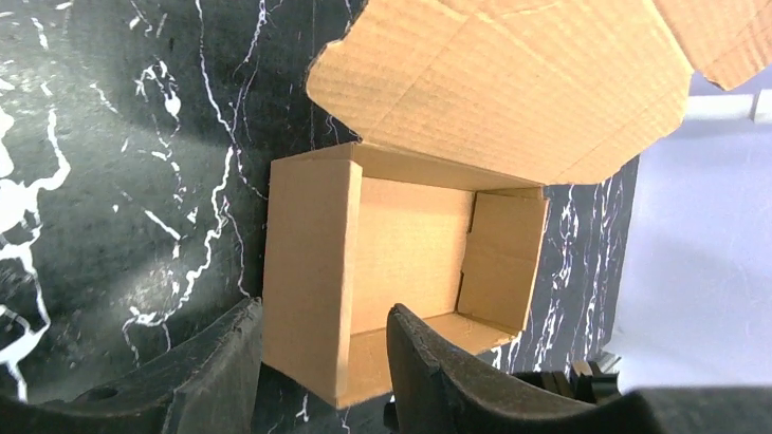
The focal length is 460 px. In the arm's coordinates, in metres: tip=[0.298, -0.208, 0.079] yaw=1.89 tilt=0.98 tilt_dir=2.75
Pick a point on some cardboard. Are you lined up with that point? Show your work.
Cardboard: pixel (501, 96)
Spot straight below the gripper: (219, 277)
Offset right in the image ≈ 0.083 m
Offset up in the image ≈ 0.074 m
Image right, in the arm's axes = (cos(yaw), sin(yaw)) = (cos(1.89), sin(1.89)) = (-0.314, 0.949)
Image up, in the arm's axes = (-sin(yaw), cos(yaw)) = (-0.949, -0.314)
Move = offset right * image right + offset up * image up = 0.083 * (-0.314, 0.949) + 0.074 * (-0.949, -0.314) = (-0.096, 0.056) m
Goal = tip + move = (0.298, -0.208) + (-0.096, 0.056) = (0.202, -0.152) m
Length of the move = sqrt((-0.096)^2 + 0.056^2) = 0.111 m
Lined up (within 0.02 m)? 0.111 >= 0.02, so no
